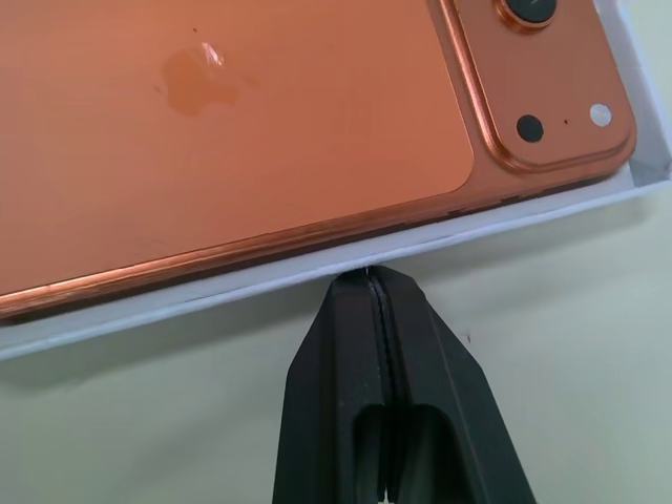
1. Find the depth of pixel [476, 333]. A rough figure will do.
111 mm.
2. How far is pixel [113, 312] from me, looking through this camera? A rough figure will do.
83 mm.
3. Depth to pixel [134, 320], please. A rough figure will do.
82 mm.
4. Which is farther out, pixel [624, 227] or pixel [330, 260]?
Pixel [624, 227].
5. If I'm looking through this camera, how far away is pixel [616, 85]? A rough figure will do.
101 mm.
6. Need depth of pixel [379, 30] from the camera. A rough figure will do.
90 mm.
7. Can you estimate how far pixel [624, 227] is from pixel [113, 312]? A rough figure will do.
141 mm.
